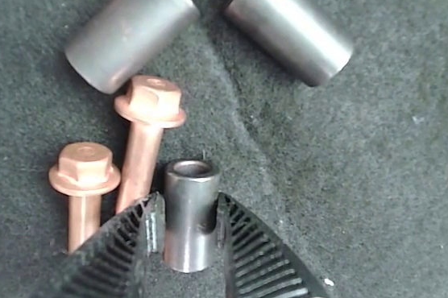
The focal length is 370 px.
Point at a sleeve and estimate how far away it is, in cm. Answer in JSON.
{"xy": [192, 221], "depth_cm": 12.0}
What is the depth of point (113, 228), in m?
0.108
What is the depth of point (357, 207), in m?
0.140
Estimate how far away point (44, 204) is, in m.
0.137
